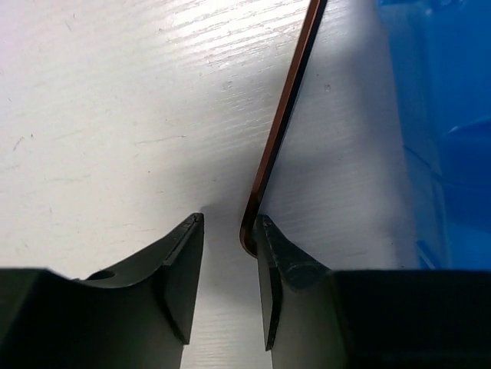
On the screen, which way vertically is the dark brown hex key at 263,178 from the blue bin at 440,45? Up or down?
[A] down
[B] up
A
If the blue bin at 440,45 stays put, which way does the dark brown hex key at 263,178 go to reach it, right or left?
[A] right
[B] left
A
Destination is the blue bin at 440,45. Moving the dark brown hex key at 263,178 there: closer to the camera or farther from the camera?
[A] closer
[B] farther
A
